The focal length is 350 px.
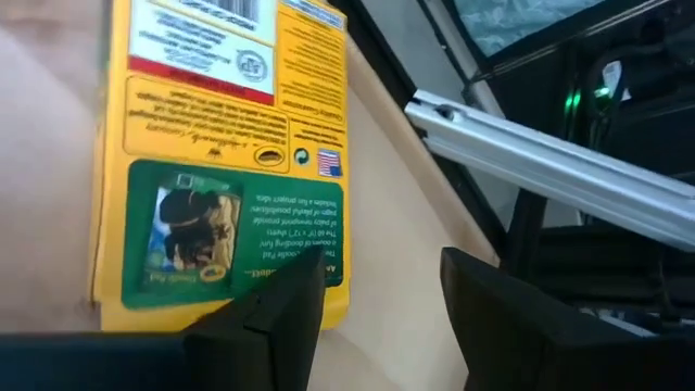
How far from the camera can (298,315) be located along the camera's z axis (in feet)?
0.25

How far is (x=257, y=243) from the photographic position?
10.0 centimetres

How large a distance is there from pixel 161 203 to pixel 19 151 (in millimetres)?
33

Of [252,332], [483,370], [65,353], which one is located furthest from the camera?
[483,370]

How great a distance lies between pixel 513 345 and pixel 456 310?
2.6 centimetres

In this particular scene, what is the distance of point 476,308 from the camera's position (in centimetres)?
8.2

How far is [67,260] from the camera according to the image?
8.1 centimetres

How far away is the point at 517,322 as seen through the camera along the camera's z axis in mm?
65

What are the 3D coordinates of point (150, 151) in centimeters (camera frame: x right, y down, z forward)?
(-5.1, -1.2, 8.9)

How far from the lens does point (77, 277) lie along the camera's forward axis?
0.08 m

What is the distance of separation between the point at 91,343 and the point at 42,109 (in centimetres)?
7.8

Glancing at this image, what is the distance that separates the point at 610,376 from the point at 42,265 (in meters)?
0.11

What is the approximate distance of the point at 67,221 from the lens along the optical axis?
0.271 feet

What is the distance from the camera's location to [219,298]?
90 mm

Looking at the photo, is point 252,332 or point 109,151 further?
point 109,151

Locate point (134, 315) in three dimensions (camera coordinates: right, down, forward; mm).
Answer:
(-49, 27, 79)

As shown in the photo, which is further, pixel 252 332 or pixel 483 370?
pixel 483 370

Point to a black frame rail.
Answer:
(526, 241)
